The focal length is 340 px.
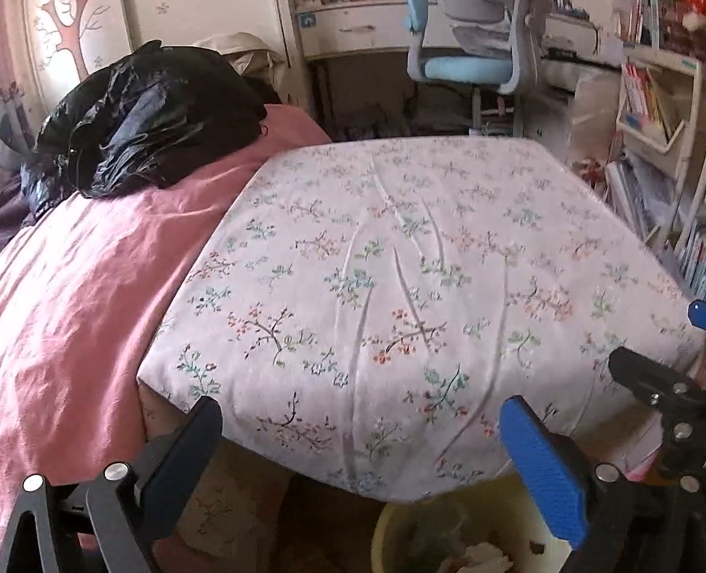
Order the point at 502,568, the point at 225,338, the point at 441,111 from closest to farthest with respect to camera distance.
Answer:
the point at 225,338
the point at 502,568
the point at 441,111

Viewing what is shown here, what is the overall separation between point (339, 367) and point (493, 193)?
12.00 inches

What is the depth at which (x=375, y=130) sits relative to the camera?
1476mm

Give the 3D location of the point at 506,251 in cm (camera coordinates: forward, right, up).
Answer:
(29.8, 14.3, 3.4)

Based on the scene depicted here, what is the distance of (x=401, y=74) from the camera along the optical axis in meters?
1.495

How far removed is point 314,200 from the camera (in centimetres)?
42.5

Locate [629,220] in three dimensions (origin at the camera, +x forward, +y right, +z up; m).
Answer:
(0.768, 0.822, 0.212)

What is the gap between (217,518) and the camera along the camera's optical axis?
247 mm

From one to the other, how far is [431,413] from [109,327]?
0.911ft

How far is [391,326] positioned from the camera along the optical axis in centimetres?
24.4

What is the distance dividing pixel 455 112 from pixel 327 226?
1.472 m

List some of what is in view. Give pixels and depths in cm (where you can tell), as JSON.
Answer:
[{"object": "blue desk chair", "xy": [474, 51], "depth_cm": 77.5}, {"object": "pink duvet", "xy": [27, 330]}, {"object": "pale yellow waste bin", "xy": [383, 560], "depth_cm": 25.0}, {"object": "black plastic bag", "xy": [150, 118], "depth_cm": 52.2}]

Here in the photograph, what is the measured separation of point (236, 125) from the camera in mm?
564

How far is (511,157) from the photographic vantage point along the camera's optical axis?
18.98 inches

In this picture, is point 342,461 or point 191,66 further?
point 191,66

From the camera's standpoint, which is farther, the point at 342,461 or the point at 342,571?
the point at 342,571

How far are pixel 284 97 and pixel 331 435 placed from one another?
1.166 metres

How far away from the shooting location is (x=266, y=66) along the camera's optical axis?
960 mm
